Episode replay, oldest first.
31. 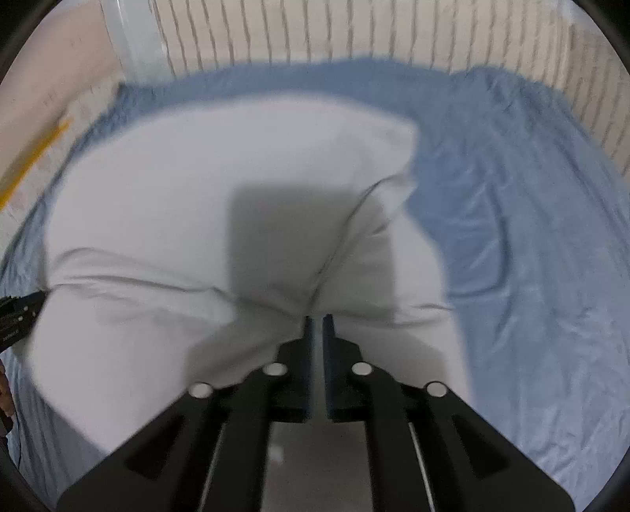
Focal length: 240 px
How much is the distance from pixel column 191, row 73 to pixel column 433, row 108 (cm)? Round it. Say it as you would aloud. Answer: one hundred four centimetres
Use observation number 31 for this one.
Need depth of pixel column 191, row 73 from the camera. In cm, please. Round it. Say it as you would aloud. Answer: seventy-six centimetres
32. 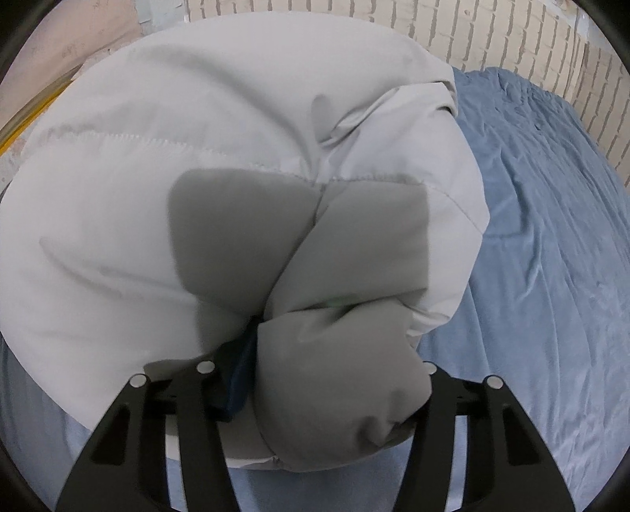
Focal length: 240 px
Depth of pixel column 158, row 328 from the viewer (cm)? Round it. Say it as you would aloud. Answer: nine centimetres
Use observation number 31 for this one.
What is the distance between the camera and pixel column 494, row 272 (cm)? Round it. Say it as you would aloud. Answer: twenty-one centimetres
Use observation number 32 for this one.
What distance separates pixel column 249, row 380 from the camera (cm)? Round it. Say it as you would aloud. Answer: nine centimetres
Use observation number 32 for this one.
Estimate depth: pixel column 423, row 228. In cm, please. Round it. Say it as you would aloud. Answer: nine centimetres
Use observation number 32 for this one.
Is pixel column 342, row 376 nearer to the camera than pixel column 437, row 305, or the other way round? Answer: pixel column 342, row 376
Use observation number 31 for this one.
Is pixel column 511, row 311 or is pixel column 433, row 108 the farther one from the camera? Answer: pixel column 433, row 108
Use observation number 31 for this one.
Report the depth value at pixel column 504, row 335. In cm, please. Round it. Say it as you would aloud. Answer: eighteen centimetres
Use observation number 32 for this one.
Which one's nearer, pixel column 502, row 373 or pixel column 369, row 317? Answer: pixel column 369, row 317
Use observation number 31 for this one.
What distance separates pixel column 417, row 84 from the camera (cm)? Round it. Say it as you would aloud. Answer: forty-nine centimetres
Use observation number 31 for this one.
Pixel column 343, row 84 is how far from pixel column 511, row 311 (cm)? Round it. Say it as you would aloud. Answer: sixty centimetres
